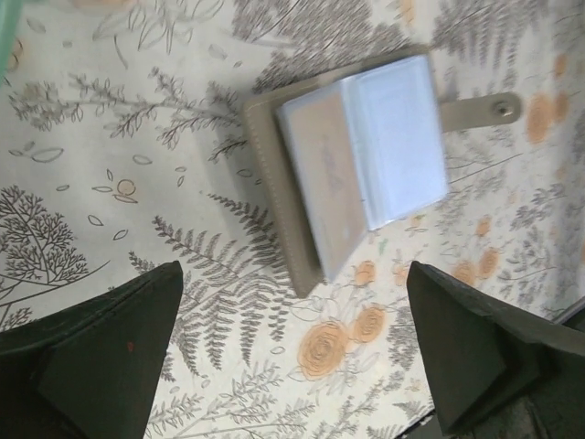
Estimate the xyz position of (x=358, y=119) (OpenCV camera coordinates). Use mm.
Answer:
(39, -58, 228)

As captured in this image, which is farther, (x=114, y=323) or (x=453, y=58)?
(x=453, y=58)

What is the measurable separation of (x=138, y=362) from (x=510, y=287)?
0.38 m

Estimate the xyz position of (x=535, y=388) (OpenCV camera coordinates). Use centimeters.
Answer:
(4.3, 3.0, 6.8)

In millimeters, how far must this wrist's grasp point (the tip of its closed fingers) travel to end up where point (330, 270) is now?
55

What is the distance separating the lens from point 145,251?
186 mm

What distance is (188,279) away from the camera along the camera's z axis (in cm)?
20.0

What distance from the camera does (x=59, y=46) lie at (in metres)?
0.15

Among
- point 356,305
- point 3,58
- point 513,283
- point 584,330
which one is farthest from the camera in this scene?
point 584,330

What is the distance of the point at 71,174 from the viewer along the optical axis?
0.540ft

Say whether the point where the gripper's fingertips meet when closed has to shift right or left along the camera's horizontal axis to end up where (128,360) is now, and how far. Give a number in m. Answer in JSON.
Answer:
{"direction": "left", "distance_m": 0.045}

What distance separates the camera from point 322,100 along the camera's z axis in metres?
0.20

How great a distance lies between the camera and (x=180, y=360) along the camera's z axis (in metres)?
0.20

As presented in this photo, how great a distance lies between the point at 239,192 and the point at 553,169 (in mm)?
346

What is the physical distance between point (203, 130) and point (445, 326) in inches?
5.49

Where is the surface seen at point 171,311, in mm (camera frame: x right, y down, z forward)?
(-42, 32, 137)

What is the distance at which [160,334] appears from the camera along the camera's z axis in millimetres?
126

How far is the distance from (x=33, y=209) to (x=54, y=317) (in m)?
0.09

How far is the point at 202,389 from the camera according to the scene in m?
0.21

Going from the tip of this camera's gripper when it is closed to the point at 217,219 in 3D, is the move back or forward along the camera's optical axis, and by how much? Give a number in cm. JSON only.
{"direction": "forward", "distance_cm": 5.4}

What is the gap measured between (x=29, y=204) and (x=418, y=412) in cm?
32.2

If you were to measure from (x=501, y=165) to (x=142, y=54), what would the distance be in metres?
0.30

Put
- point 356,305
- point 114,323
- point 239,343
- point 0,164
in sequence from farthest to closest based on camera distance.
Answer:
point 356,305 → point 239,343 → point 0,164 → point 114,323

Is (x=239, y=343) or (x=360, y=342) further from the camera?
(x=360, y=342)

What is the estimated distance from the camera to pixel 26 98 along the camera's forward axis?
15.2cm

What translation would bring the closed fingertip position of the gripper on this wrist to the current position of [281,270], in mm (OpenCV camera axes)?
(-8, 9, 80)
